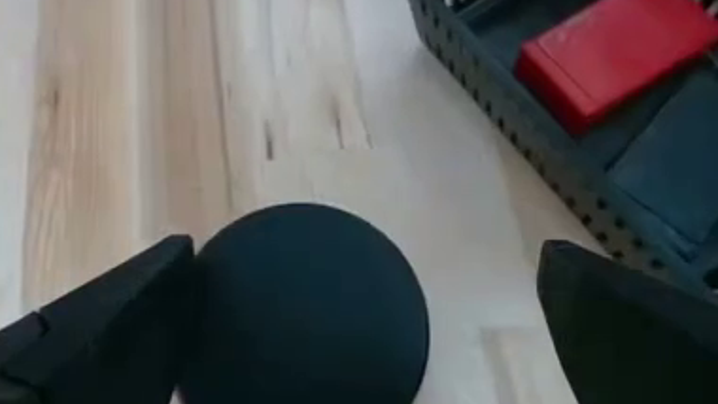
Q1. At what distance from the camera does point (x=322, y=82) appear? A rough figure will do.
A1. Maybe 0.24 m.

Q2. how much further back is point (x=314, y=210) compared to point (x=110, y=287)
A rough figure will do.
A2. Looks like 0.03 m.

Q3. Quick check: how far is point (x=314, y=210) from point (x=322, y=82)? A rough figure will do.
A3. That's roughly 0.13 m.

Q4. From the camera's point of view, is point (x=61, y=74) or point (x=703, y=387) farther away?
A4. I think point (x=61, y=74).

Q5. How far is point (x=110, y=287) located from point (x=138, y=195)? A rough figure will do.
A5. Somewhere around 0.15 m.

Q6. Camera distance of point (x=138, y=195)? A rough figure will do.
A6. About 0.22 m.

